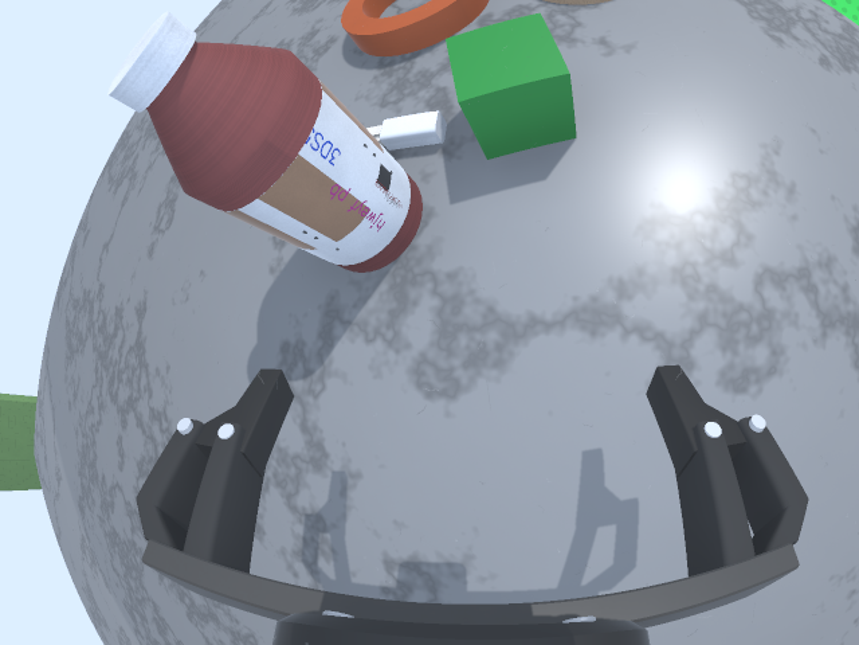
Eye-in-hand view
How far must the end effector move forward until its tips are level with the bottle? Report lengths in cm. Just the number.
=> 3.8
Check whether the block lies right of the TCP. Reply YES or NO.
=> YES
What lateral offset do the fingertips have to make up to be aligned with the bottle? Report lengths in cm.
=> left by 6.0
